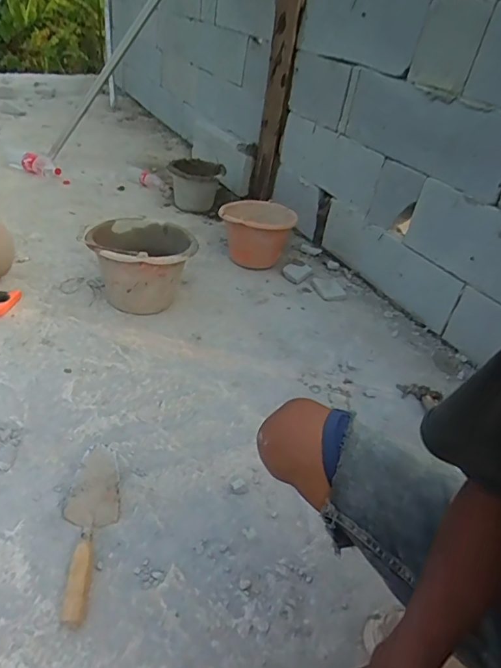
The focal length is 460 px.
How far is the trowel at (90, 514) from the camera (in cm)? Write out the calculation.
Opposite edges: (116, 455), (61, 619)
Actual size ≈ 28.2 cm
Apparent size = sqrt((116 - 61)^2 + (619 - 455)^2) = 173 px
Depth = focal length * actual size / apparent size = 460 * 28.2 / 173 = 75.0 cm
